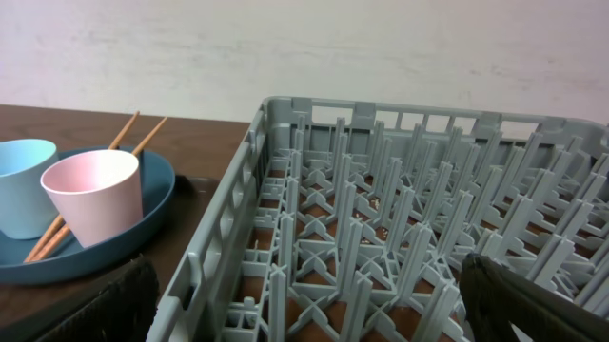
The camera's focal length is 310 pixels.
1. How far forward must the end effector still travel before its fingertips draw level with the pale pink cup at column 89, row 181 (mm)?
197 mm more.
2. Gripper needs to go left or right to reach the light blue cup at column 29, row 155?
Left, I think.
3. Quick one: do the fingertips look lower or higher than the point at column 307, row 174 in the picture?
In the picture, the fingertips appear lower than the point at column 307, row 174.
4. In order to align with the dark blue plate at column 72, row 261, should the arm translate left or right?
I'd say left.
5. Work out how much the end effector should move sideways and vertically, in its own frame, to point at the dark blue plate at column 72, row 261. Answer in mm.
The gripper should go 187 mm to the left and 101 mm down.
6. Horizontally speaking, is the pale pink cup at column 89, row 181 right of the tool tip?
no
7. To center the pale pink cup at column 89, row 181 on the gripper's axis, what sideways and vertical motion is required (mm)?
To center the pale pink cup at column 89, row 181 on the tool axis, the gripper moves 211 mm to the left and 66 mm down.
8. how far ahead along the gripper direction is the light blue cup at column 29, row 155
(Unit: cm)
The light blue cup at column 29, row 155: 21.7 cm.
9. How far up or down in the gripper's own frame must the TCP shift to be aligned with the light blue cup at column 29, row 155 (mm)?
The up/down move of the end effector in its own frame that lines it up with the light blue cup at column 29, row 155 is 46 mm down.
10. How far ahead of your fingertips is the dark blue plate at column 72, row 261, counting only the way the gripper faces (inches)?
Looks like 4.8 in.
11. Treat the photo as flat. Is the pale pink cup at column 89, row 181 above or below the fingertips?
The pale pink cup at column 89, row 181 appears above the fingertips in the photo.
